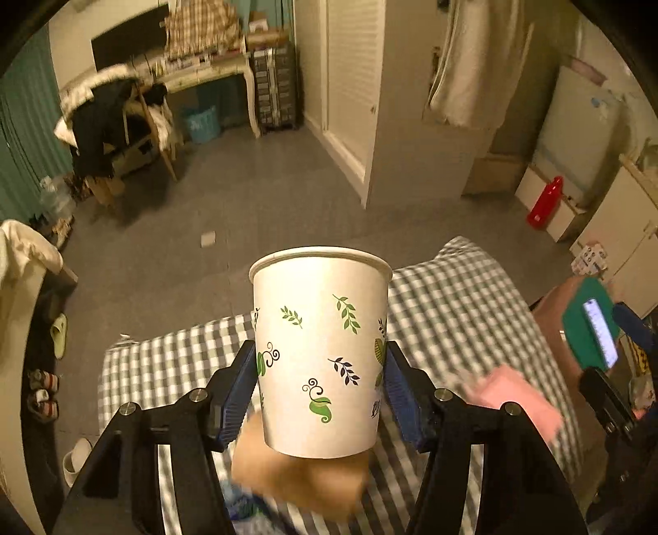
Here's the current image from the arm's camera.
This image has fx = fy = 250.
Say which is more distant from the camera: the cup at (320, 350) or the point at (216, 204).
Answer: point at (216, 204)
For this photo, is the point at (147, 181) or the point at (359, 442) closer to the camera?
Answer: point at (359, 442)
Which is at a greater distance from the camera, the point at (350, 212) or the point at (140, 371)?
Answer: point at (350, 212)
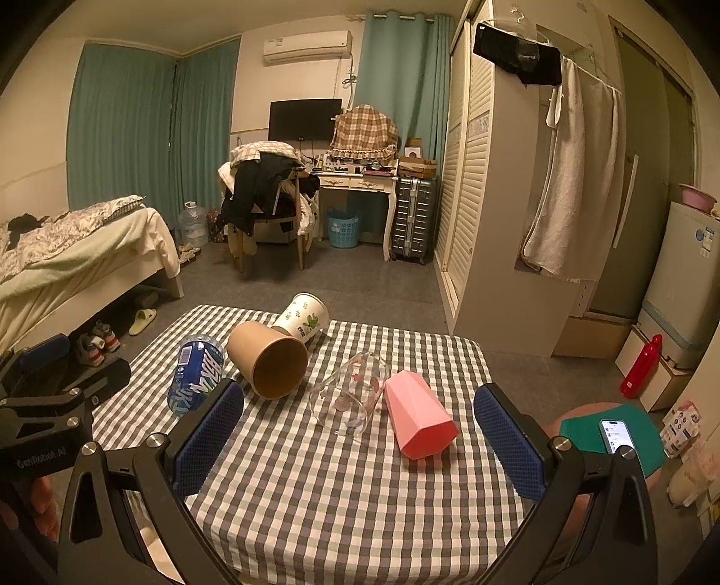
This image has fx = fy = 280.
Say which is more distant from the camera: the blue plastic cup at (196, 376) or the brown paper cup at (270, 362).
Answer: brown paper cup
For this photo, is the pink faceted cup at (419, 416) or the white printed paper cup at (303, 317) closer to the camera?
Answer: pink faceted cup
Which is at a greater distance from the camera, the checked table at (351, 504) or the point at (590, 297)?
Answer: point at (590, 297)
